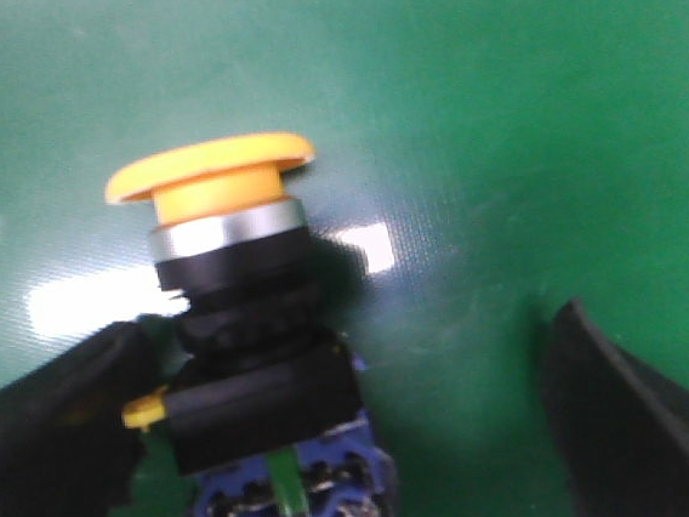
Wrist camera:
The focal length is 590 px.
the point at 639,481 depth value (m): 0.081
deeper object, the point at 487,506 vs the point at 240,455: point at 487,506
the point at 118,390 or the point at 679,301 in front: point at 118,390
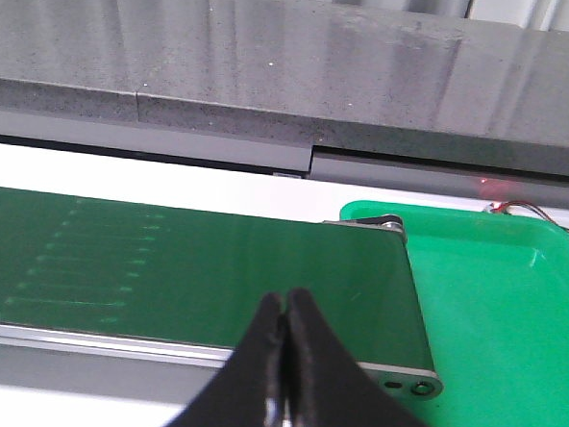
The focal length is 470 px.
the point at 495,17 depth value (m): 1.035
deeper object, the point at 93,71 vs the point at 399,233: point at 93,71
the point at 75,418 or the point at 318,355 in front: point at 318,355
